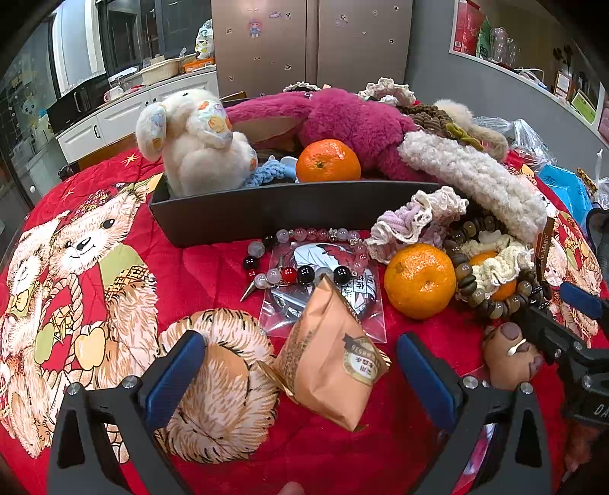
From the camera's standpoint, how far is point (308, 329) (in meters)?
0.08

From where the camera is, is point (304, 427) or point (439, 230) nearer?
point (304, 427)

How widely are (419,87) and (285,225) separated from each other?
1.24 m

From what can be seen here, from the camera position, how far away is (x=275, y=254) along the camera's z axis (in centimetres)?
13.9

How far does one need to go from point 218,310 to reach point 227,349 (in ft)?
0.07

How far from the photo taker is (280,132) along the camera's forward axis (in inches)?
6.41

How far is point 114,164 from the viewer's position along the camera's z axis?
0.770 feet

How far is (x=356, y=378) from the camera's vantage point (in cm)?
6.7

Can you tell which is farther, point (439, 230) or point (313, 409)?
point (439, 230)

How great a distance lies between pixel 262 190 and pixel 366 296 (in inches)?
3.09

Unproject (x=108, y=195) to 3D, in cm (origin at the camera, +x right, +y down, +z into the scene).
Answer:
(-21.6, -7.6, 19.0)

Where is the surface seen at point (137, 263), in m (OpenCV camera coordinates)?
(-0.114, 0.000, 0.136)

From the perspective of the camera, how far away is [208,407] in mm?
88

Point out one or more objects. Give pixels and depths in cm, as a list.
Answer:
- orange snack packet (329, 358): 7.2 cm

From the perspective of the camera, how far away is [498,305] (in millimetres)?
90

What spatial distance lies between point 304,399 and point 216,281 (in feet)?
0.29

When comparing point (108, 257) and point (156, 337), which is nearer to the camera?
point (156, 337)

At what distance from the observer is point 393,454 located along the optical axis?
73mm
